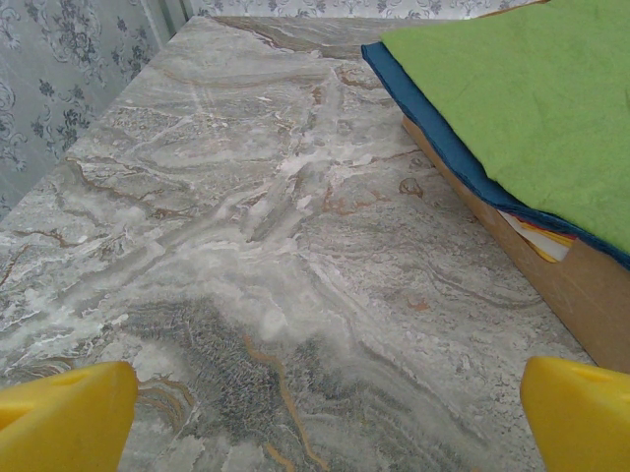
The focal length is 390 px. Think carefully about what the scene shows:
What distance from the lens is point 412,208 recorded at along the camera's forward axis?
0.21 meters

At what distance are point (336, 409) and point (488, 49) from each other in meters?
0.18

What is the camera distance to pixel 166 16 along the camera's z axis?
0.42 metres

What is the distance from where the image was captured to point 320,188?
225 millimetres

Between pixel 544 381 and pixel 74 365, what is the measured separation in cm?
18.1

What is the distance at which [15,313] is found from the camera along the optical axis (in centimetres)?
18.8

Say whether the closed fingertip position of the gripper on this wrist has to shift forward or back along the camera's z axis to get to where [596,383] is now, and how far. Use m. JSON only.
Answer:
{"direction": "back", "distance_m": 0.019}

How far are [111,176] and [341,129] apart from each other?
6.00 inches

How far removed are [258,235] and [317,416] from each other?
0.10 metres

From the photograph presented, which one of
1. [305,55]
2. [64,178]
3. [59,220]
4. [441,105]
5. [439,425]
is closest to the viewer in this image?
[439,425]

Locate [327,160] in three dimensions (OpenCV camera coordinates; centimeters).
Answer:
(0.5, -4.7, 24.0)

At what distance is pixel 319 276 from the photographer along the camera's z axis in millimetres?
188

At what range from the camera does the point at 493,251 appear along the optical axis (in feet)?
0.62

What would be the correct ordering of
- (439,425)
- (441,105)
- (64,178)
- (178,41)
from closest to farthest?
(439,425) → (441,105) → (64,178) → (178,41)

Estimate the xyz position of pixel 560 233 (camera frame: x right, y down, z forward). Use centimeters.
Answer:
(8.2, -0.1, 13.0)

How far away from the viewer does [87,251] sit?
209 mm

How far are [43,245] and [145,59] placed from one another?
0.28 meters

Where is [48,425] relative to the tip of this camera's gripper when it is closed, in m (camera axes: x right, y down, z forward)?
(-0.048, -0.002, -0.027)

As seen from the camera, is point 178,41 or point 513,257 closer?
point 513,257

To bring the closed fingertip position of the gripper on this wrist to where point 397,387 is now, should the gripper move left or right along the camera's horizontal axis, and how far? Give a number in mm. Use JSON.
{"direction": "right", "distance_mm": 29}

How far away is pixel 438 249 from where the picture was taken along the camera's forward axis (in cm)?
19.2

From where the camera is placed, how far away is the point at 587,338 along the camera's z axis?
0.15 m

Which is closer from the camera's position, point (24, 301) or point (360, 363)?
point (360, 363)

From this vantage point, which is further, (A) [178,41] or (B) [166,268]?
(A) [178,41]

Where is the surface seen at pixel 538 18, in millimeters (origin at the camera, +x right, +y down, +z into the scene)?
(117, -117, 204)

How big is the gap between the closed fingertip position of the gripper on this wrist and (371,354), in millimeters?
73
